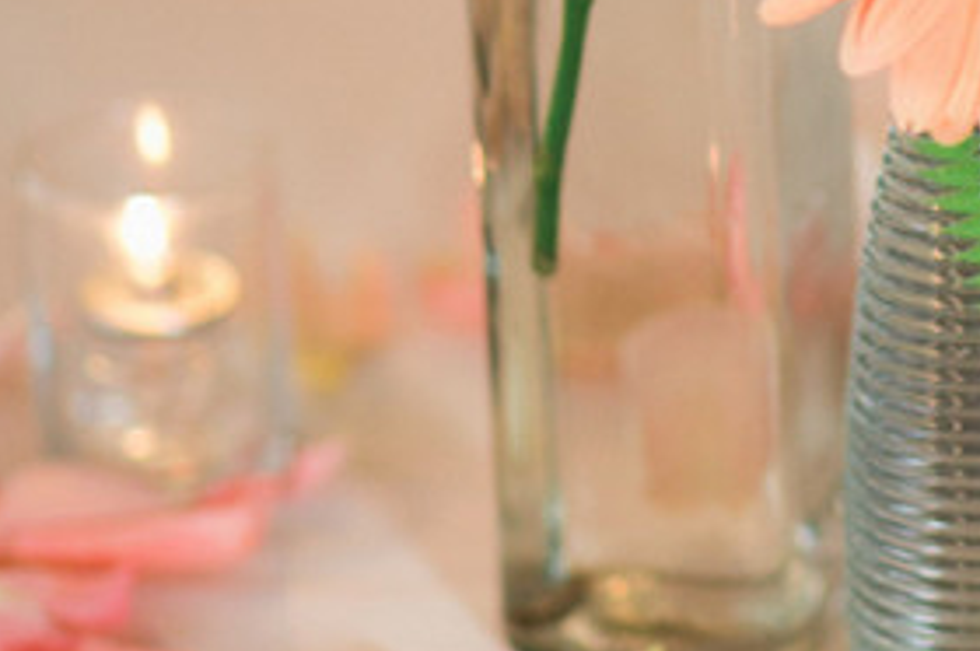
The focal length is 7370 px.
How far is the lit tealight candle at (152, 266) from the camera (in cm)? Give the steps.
Edge pixels: (81, 282), (244, 283)
Actual span ≈ 2.9 cm
Span in the image = √((244 - 81)² + (283 - 282)²) = 163 px
Distance = focal length × actual span / span in the image = 7370 × 2.9 / 163 = 131.1 cm
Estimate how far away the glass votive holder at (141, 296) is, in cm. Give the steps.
Edge pixels: (141, 100), (173, 490)
Actual span ≈ 7.0 cm
Span in the image = √((173 - 141)² + (490 - 100)²) = 391 px
Distance = focal length × actual span / span in the image = 7370 × 7.0 / 391 = 131.9 cm
